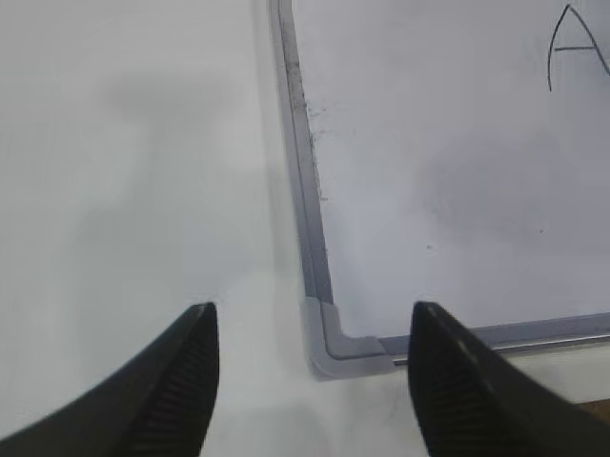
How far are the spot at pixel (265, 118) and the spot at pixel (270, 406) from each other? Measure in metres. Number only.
0.195
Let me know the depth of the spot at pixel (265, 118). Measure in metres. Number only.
0.344
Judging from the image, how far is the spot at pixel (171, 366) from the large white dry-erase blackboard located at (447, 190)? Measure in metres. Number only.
0.265
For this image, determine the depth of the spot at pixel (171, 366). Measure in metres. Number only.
0.086
